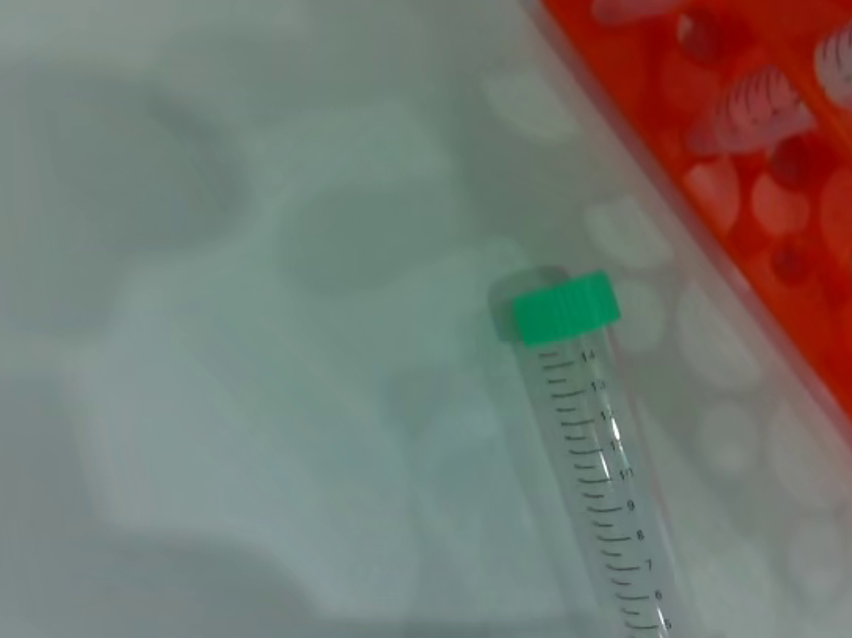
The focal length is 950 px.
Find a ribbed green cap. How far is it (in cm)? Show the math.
Location: (576, 307)
Edge pixels: (516, 326), (613, 295)
Size in pixels = √((613 - 516)² + (326 - 295)²) = 102 px
Real size ≈ 2.0 cm
Depth = focal length × real size / size in pixels = 950 × 2.0 / 102 = 18.6 cm
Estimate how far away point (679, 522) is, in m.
0.198
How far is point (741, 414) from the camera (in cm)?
20.7
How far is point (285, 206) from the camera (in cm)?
17.4
